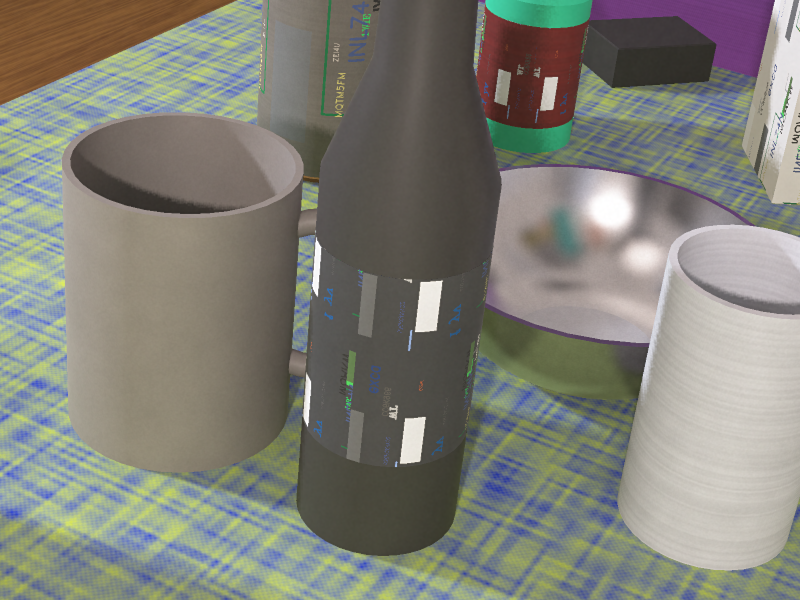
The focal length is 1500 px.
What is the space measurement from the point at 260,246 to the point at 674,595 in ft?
0.632

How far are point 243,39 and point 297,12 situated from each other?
0.219 m

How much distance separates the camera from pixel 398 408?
1.652 feet

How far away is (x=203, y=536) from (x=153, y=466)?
43 millimetres

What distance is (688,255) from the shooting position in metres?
0.541

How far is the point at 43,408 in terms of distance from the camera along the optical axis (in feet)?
1.950

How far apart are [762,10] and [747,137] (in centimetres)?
24.5

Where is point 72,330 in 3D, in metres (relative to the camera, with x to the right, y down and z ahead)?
(-0.123, 0.011, 0.560)

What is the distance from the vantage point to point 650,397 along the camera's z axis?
53.8 cm

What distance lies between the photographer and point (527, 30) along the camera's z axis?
0.807 m

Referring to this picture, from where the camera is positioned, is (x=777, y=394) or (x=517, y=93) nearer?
(x=777, y=394)

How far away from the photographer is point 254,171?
587 millimetres

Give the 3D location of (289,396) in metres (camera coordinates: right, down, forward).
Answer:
(-0.046, 0.040, 0.617)

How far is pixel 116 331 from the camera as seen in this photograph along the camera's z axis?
53.9 cm

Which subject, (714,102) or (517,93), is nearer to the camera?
(517,93)

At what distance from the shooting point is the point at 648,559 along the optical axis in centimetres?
54.9

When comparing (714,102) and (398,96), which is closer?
(398,96)

